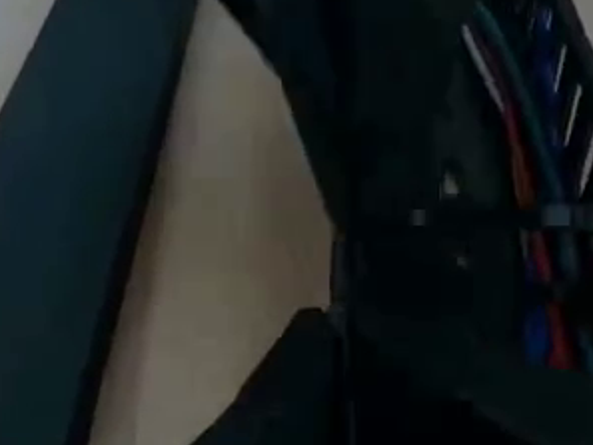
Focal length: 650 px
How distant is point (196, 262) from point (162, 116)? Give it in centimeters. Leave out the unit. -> 5.2
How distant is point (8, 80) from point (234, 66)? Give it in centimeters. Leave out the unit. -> 7.6
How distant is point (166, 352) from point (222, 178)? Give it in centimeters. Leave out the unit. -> 5.3
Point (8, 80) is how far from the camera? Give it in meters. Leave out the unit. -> 0.212
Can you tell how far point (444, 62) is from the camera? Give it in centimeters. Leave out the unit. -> 10.0
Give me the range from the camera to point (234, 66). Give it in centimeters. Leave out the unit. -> 20.8
